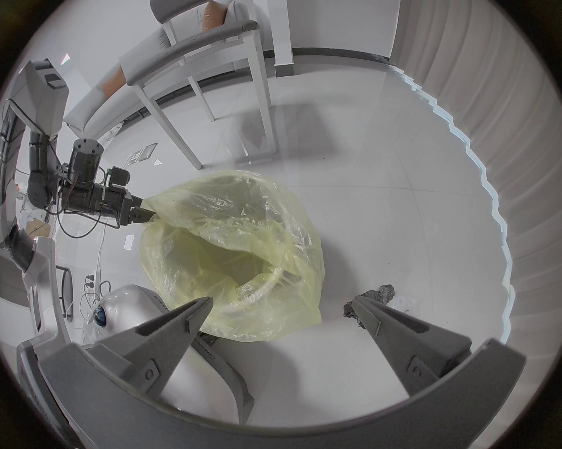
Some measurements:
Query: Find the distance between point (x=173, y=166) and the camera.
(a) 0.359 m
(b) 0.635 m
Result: (b)
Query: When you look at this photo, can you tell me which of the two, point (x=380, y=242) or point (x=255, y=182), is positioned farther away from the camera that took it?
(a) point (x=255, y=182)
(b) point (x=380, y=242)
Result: (b)
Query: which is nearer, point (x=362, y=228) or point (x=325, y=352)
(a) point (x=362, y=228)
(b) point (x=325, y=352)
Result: (b)
